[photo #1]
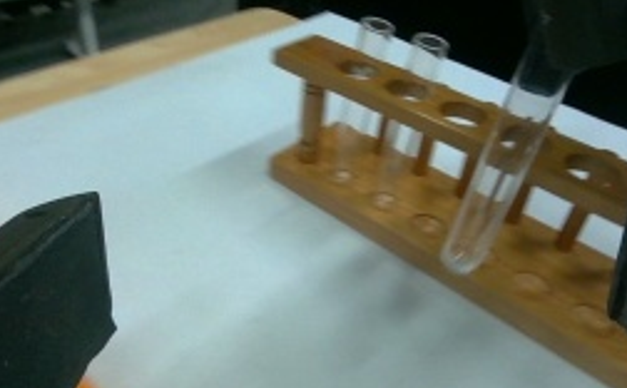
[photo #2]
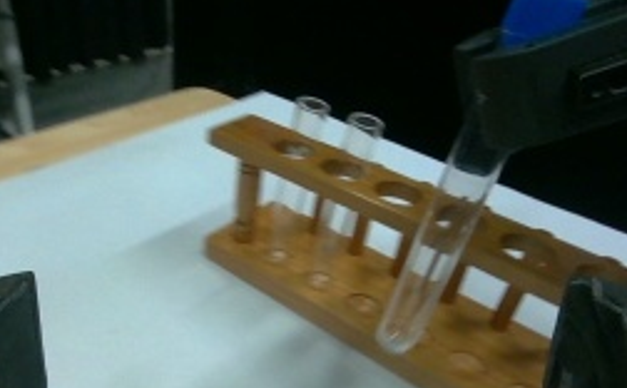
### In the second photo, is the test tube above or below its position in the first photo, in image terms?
below

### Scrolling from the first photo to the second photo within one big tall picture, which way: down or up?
up

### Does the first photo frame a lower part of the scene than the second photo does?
yes

